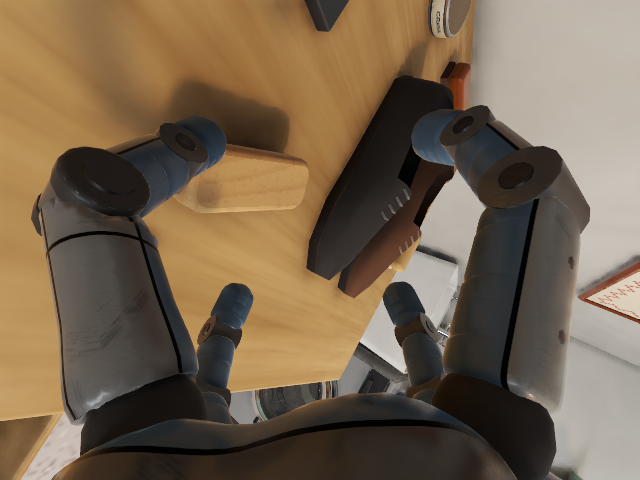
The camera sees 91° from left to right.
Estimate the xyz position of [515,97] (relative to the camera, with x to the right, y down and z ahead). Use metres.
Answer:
(0.334, -0.244, 0.541)

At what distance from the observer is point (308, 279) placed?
0.355 m

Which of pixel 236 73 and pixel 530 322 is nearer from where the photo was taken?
pixel 530 322

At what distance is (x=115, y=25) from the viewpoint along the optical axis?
13.2 cm

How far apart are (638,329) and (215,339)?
1612 mm

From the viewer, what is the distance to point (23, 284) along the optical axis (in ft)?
0.465

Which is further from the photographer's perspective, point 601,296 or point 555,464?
point 555,464

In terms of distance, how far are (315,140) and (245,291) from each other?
0.168 m

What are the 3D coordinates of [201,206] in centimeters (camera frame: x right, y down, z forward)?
(-6.0, -1.7, 16.1)

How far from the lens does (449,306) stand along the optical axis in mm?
1971

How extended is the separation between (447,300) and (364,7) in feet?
6.083

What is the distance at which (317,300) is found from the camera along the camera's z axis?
39.5cm

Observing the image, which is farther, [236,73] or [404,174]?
[404,174]

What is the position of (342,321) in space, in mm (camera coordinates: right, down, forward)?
(35, 129, 500)

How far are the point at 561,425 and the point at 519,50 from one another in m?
1.892

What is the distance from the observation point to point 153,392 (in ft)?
0.140

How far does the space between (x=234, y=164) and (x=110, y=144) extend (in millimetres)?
56

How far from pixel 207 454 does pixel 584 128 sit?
27.55 inches

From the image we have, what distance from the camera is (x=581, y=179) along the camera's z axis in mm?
634

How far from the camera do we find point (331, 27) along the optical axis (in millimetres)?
216

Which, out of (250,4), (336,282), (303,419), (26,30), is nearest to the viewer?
(303,419)

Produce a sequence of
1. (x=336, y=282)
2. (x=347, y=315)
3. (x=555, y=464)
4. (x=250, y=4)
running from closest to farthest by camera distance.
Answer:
(x=250, y=4), (x=336, y=282), (x=347, y=315), (x=555, y=464)

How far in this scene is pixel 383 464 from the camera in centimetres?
2.8
